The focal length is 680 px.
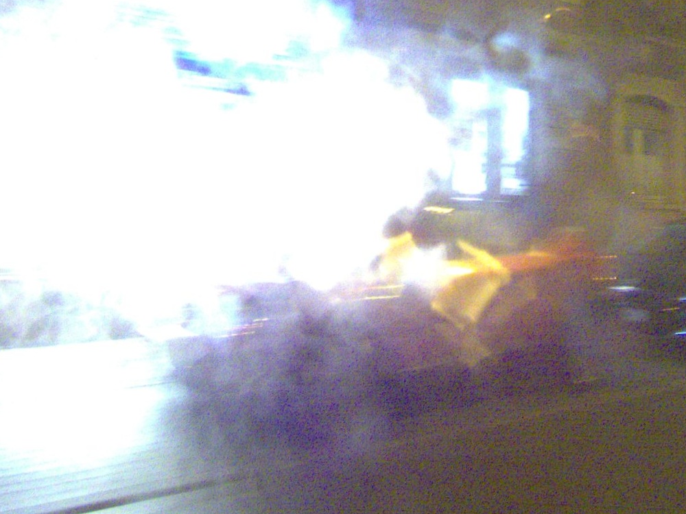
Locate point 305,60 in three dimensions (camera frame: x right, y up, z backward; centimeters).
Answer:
(-51, 253, -890)

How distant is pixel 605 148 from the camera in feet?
42.3

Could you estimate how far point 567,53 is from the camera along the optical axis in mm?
11949

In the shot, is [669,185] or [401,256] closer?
[401,256]

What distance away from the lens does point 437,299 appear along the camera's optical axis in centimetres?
500

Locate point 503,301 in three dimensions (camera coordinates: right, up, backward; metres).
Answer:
(1.22, -0.32, -5.40)

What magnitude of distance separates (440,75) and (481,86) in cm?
120

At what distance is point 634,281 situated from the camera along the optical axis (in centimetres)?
758

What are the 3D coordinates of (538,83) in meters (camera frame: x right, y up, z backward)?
(3.25, 2.81, -11.62)

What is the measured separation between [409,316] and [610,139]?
9626 mm

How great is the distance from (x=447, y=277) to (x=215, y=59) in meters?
4.41

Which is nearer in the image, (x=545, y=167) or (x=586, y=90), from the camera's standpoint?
(x=545, y=167)

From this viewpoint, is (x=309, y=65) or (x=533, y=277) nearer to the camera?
(x=533, y=277)

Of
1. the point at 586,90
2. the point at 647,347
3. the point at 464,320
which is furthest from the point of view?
the point at 586,90

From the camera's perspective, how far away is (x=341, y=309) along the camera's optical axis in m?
4.45

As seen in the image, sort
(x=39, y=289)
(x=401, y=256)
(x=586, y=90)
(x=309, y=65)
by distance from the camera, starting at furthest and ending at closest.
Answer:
(x=586, y=90)
(x=309, y=65)
(x=39, y=289)
(x=401, y=256)

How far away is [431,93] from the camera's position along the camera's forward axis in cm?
1010

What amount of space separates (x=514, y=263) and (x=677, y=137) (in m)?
10.5

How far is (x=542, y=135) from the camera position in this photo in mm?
11654

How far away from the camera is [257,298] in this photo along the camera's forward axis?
432 cm

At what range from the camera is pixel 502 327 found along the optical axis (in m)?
5.39

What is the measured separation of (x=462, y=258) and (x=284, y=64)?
4433 mm

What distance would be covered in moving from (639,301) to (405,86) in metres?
4.26
